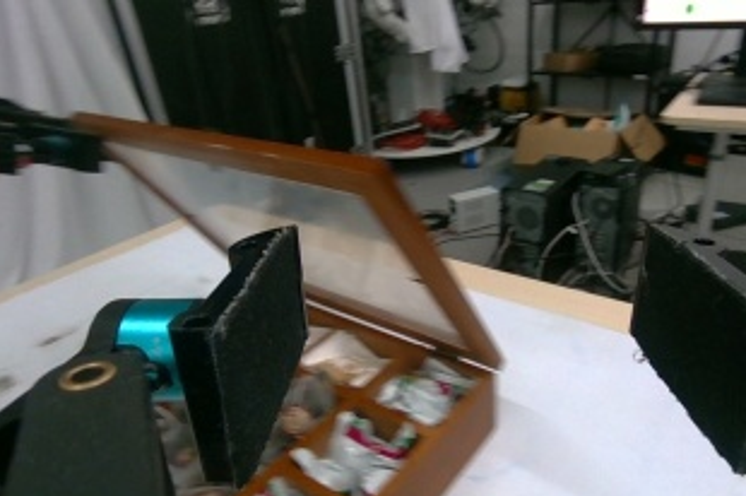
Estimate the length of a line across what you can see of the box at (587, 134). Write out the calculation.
Real size ≈ 67.7 cm
Endpoints: (517, 138), (657, 132)
Apparent size = √((657 - 517)² + (138 - 132)²) = 140 px
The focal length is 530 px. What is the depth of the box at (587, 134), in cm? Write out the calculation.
Depth = focal length × real size / apparent size = 530 × 67.7 / 140 = 256.3 cm
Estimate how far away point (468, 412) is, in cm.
32.5
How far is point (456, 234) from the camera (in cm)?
218.5
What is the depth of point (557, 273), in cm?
183.7
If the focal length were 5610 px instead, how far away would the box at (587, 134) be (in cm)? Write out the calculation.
Depth = focal length × real size / apparent size = 5610 × 67.7 / 140 = 2712.8 cm
